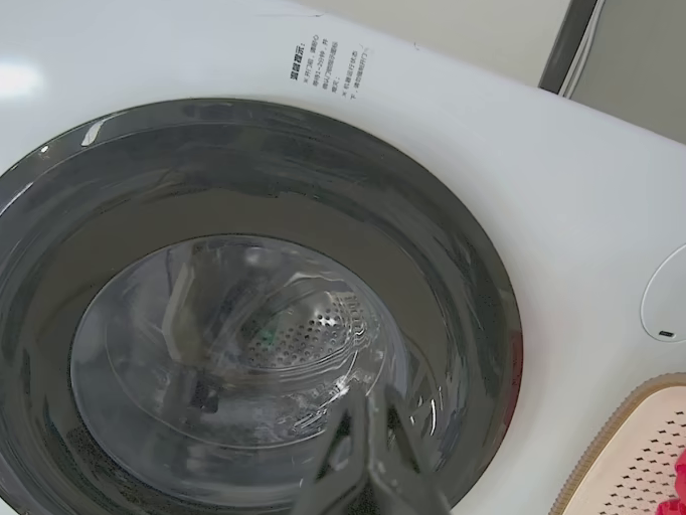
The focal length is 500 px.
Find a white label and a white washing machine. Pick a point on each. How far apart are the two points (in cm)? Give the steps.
White label: at (330, 60), depth ≈ 31.4 cm
White washing machine: at (165, 209), depth ≈ 34.0 cm
Gap in the image plane ≈ 14.5 cm
Depth gap = 34.0 - 31.4 = 2.6 cm
Distance = sqrt(gap in the image plane^2 + depth gap^2) = sqrt(14.5^2 + 2.6^2) = 14.7 cm
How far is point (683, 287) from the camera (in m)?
0.440
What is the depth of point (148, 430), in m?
0.481
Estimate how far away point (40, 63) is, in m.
0.298
